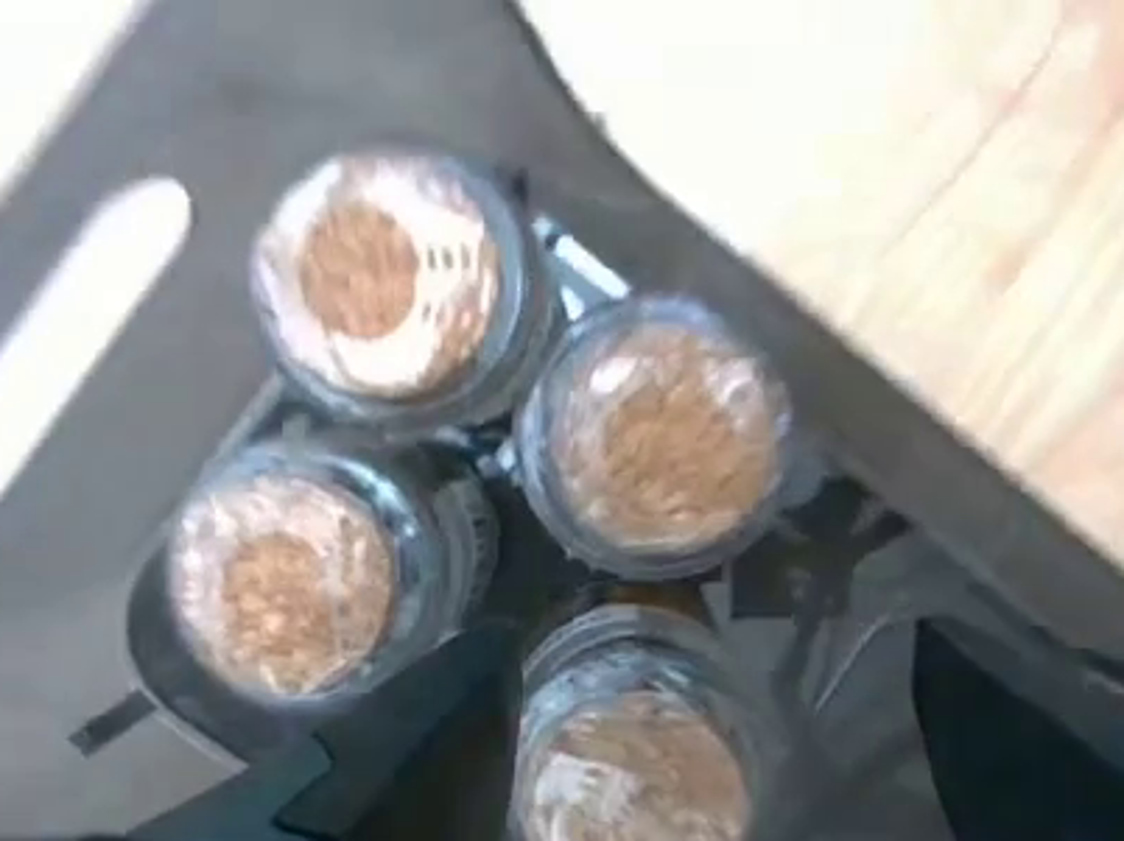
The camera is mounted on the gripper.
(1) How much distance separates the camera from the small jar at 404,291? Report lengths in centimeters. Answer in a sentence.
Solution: The camera is separated from the small jar at 404,291 by 10.6 centimetres.
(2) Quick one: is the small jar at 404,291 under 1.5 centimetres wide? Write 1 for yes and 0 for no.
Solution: 0
